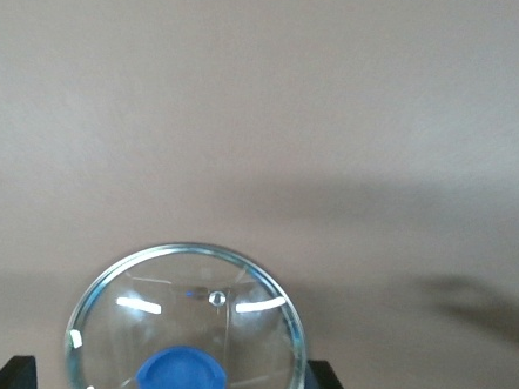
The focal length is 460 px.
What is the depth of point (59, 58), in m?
0.313
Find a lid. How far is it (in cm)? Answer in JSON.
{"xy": [187, 349], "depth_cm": 28.3}
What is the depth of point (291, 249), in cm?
32.6
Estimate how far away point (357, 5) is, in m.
0.308
